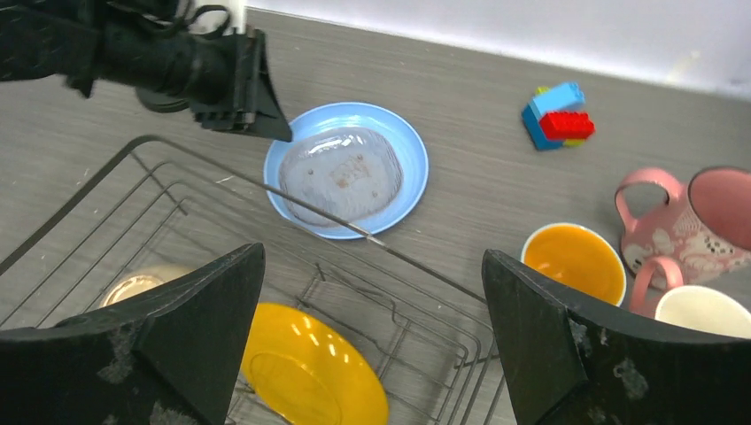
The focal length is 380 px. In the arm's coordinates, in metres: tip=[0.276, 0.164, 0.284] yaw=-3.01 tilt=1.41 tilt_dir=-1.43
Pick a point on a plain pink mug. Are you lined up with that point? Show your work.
Plain pink mug: at (700, 310)
Going straight down, the gripper lands at: (382, 367)
Offset right in the image ≈ 0.263 m
Offset up in the image ≈ 0.030 m
Image right, in the arm's axes = (cos(yaw), sin(yaw)) = (cos(-3.01), sin(-3.01)) = (-0.991, -0.131)
Image up, in the arm's axes = (-sin(yaw), cos(yaw)) = (0.131, -0.991)
Move = offset right × image right + offset up × image up = 0.263 × (-0.991, -0.131) + 0.030 × (0.131, -0.991) = (-0.257, -0.064) m
New position = tip + move = (0.276, 0.164) + (-0.257, -0.064) = (0.019, 0.100) m
Length of the move = √((-0.257)² + (-0.064)²) = 0.265 m
Lined up (within 0.02 m)? 0.265 ≥ 0.02, so no
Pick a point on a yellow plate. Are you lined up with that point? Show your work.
Yellow plate: at (311, 373)
Going straight down, the gripper lands at: (382, 367)
Offset right in the image ≈ -0.048 m
Offset up in the image ≈ -0.021 m
Image right, in the arm's axes = (cos(yaw), sin(yaw)) = (cos(-3.01), sin(-3.01)) = (-0.991, -0.131)
Image up, in the arm's axes = (-sin(yaw), cos(yaw)) = (0.131, -0.991)
Move = offset right × image right + offset up × image up = -0.048 × (-0.991, -0.131) + (-0.021) × (0.131, -0.991) = (0.045, 0.027) m
New position = tip + move = (0.276, 0.164) + (0.045, 0.027) = (0.321, 0.191) m
Length of the move = √(0.045² + 0.027²) = 0.052 m
Lined up (within 0.02 m)? 0.052 ≥ 0.02, so no
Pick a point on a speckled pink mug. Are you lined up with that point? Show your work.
Speckled pink mug: at (709, 213)
Going straight down, the gripper lands at: (382, 367)
Offset right in the image ≈ 0.300 m
Offset up in the image ≈ 0.115 m
Image right, in the arm's axes = (cos(yaw), sin(yaw)) = (cos(-3.01), sin(-3.01)) = (-0.991, -0.131)
Image up, in the arm's axes = (-sin(yaw), cos(yaw)) = (0.131, -0.991)
Move = offset right × image right + offset up × image up = 0.300 × (-0.991, -0.131) + 0.115 × (0.131, -0.991) = (-0.282, -0.153) m
New position = tip + move = (0.276, 0.164) + (-0.282, -0.153) = (-0.006, 0.011) m
Length of the move = √((-0.282)² + (-0.153)²) = 0.321 m
Lined up (within 0.02 m)? 0.321 ≥ 0.02, so no
